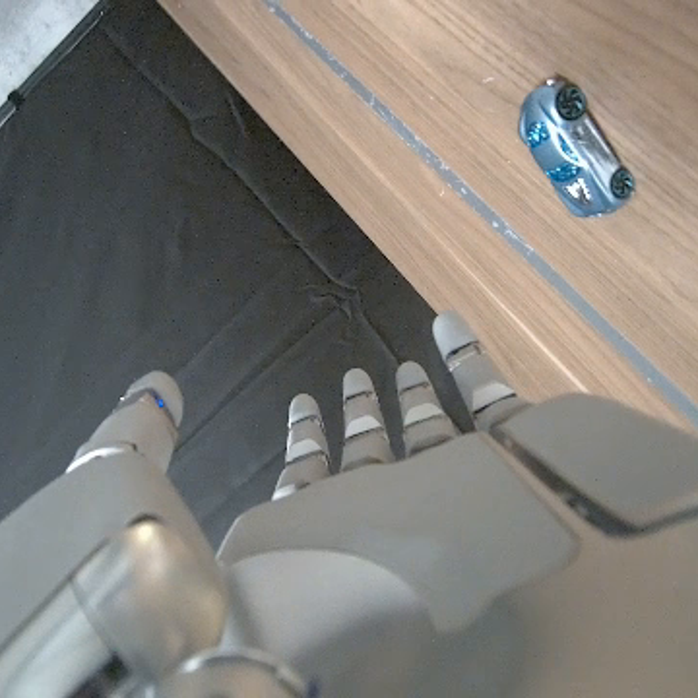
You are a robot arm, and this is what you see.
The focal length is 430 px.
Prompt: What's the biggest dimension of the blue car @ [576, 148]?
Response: 7.1 centimeters.

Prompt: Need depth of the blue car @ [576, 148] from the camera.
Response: 21.9 centimeters.

